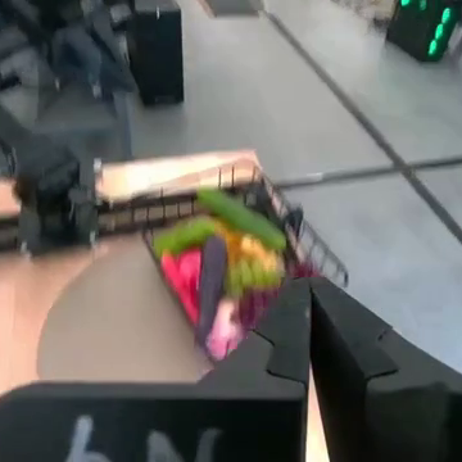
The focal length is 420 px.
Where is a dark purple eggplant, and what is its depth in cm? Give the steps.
Pixel: (213, 252)
Edge pixels: (207, 337), (216, 235)
Apparent span = √((216 − 207)² + (337 − 235)²) = 102 px
Physical span ≈ 14.1 cm
Distance = focal length × physical span ÷ apparent span = 420 × 14.1 ÷ 102 = 58.1 cm
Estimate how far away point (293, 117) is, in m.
2.67
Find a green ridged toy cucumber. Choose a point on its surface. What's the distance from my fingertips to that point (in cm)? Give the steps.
Where the fingertips would meet: pixel (298, 302), depth ≈ 10.9 cm
Green ridged toy cucumber: pixel (227, 207), depth ≈ 65.6 cm
Ahead = object depth − fingertip depth = 65.6 − 10.9 = 54.7 cm
Right of the fingertips ≈ -5.8 cm
Down from the fingertips ≈ -5.8 cm
Straight-line distance = √(ahead² + right² + down²) = √(54.7² + (-5.8)² + (-5.8)²) = 55.3 cm
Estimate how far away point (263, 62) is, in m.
3.16
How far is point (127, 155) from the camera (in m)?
2.06
